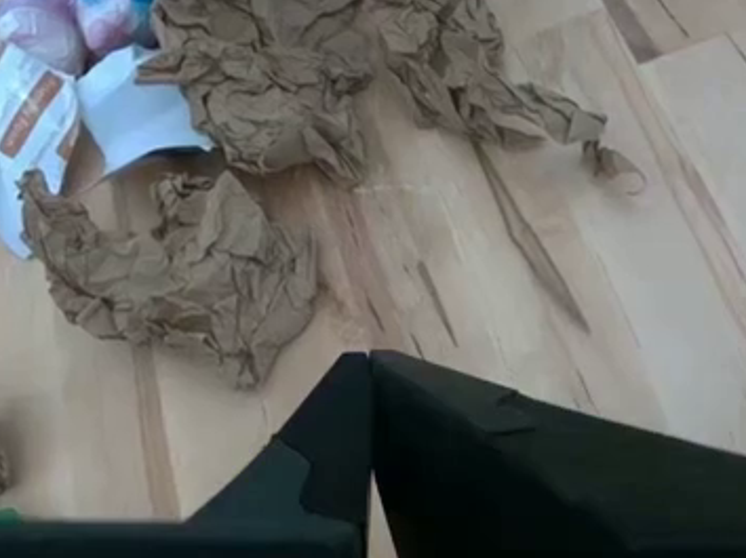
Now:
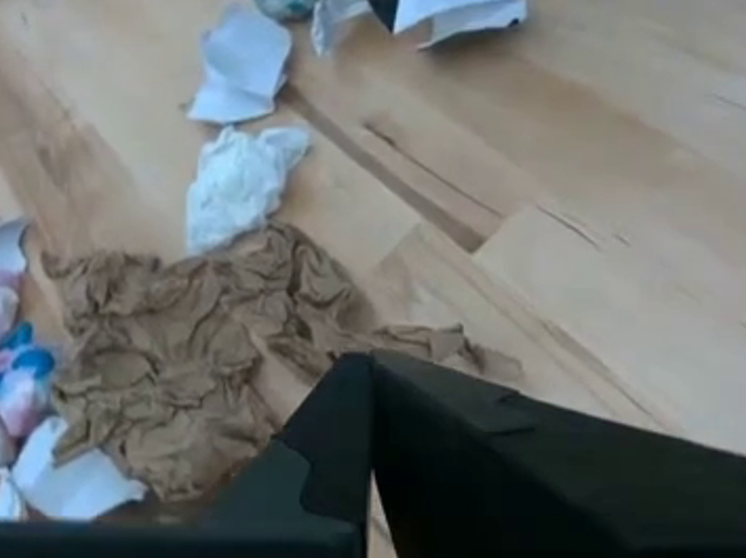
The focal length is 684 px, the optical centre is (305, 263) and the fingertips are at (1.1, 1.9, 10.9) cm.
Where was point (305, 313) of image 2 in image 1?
[453, 41]
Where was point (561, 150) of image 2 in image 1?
out of view
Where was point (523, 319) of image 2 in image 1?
[661, 143]
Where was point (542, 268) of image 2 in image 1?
[707, 105]
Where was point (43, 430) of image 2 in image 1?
[124, 53]
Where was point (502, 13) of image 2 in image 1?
out of view
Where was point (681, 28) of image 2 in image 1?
out of view
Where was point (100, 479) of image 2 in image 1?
[173, 118]
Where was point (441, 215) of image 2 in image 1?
[624, 14]
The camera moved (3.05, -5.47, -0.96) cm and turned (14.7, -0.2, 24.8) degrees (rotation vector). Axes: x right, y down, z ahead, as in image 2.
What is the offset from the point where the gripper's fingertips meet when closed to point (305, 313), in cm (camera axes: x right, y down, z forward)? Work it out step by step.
Match in image 1: (453, 41)
Lens distortion: small
Without the rotation = (453, 41) rotated by (-14.7, 0.2, -24.8) degrees = (382, 180)
Parallax in y = 180 − 313 = -133 px
Pixels from centre = 180 − 263 = -83 px
Depth = (focal length × move down − pixels from centre × move ahead) / parallax = (684 × (-5.47) − (-83) × (-0.96)) / (-133) = (-3741.48 − 79.68) / (-133) = -3821.16 / (-133) = 28.7 cm
Right of the camera = (x − centre x) × depth / focal length = (305 − 305) × 28.7 / 684 = 0.0 cm
Down from the camera = (y − centre y) × depth / focal length = (313 − 263) × 28.7 / 684 = 2.1 cm
From the fingertips = (right, down, depth) − fingertips = (0.0, 2.1, 28.7) − (1.1, 1.9, 10.9) = (-1.1, 0.2, 17.8) cm
Between the fingers? no
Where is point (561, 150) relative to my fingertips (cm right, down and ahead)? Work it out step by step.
Match in image 1: out of view, so can't triangulate
Estimated depth ≈ 29.6 cm
Right of the camera = (x − centre x) × depth / focal length = (561 − 305) × 29.6 / 684 = 11.1 cm
Down from the camera = (y − centre y) × depth / focal length = (150 − 263) × 29.6 / 684 = -4.9 cm
From the fingertips = (right, down, depth) − fingertips = (11.1, -4.9, 29.6) − (1.1, 1.9, 10.9) = (10.0, -6.8, 18.7) cm
Between the fingers? no
